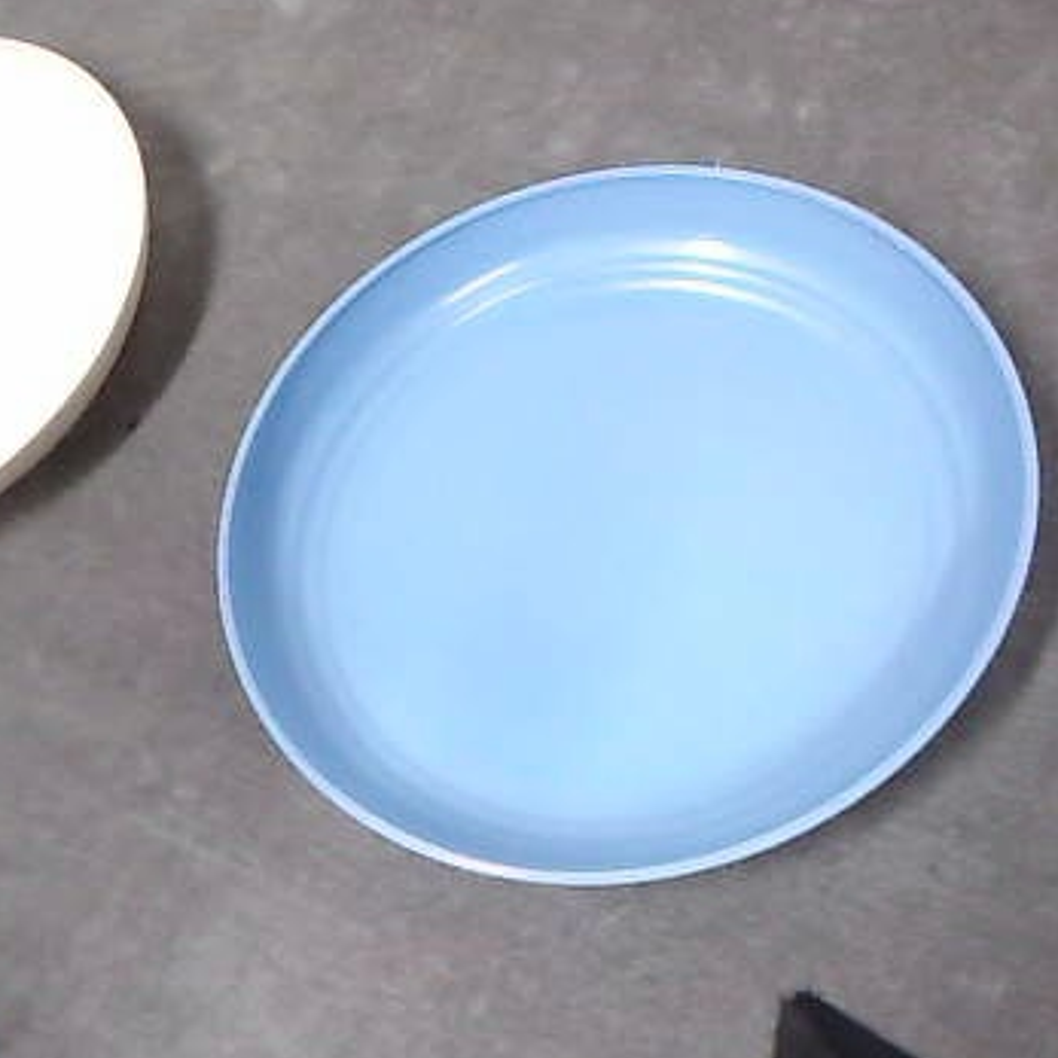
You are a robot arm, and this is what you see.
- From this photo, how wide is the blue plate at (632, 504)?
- 0.198 m or so.
